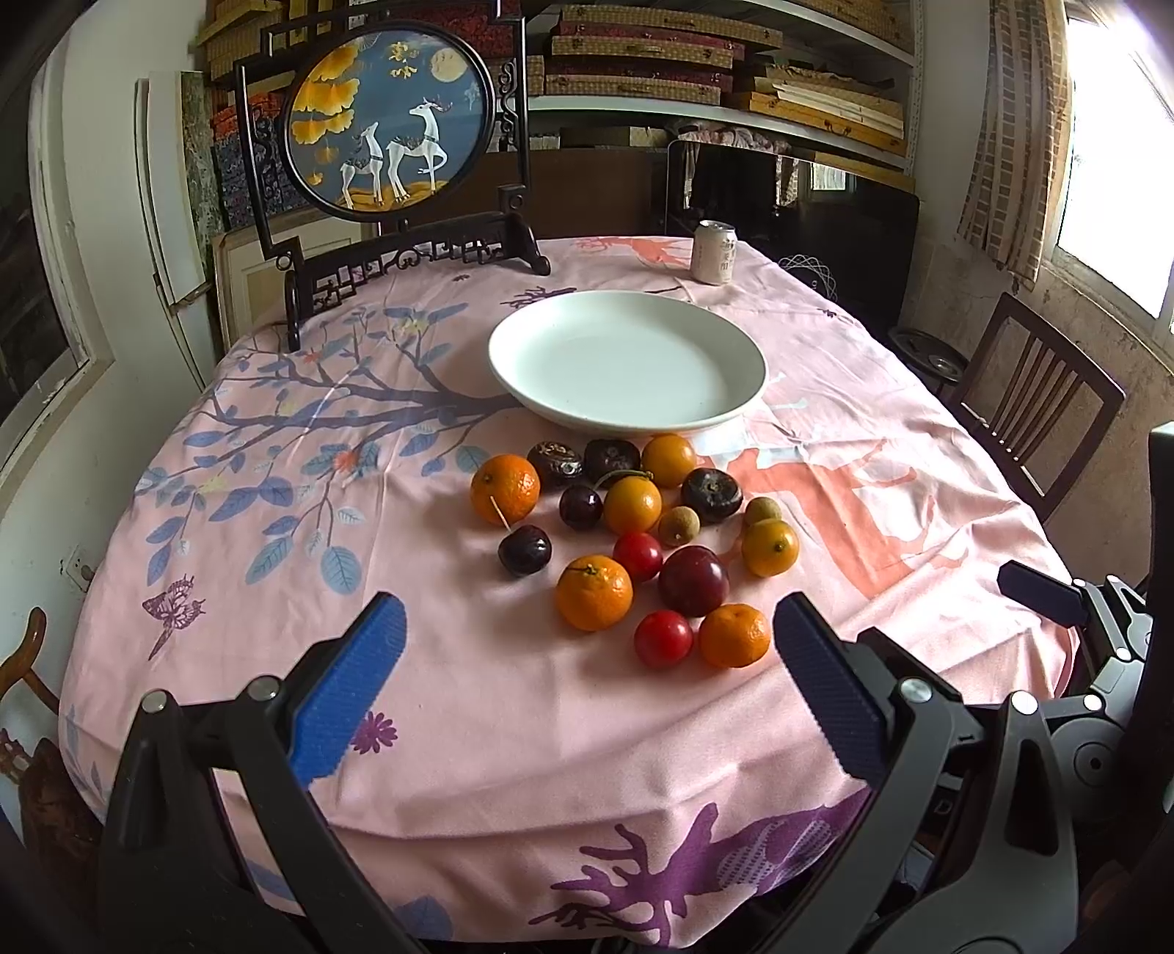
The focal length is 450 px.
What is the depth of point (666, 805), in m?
0.142
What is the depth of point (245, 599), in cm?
22.8
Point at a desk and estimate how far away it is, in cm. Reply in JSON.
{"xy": [221, 529], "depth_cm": 26.9}
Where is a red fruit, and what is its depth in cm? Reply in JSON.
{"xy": [662, 639], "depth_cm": 20.7}
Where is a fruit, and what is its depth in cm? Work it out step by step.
Position in the image: (632, 536)
Edges: (624, 536), (656, 574)
Size in pixels = √((656 - 624)² + (574 - 536)²) = 50 px
Actual size ≈ 2.8 cm
Distance from the camera = focal length × actual size / size in pixels = 450 × 2.8 / 50 = 25.2 cm
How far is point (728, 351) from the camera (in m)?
0.427
